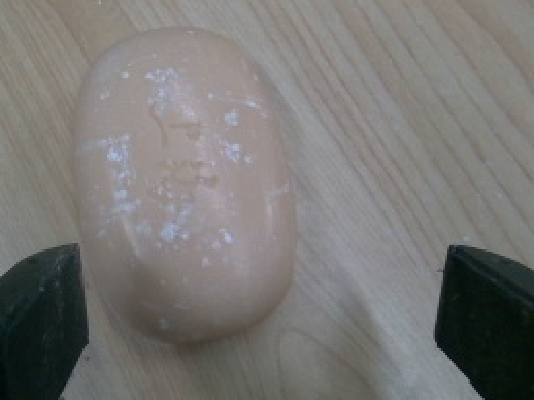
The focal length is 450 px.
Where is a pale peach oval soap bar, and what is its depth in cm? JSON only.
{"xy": [186, 196], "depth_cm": 11.0}
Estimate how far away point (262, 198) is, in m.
0.113
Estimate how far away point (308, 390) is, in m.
0.125
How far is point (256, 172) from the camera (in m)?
0.114
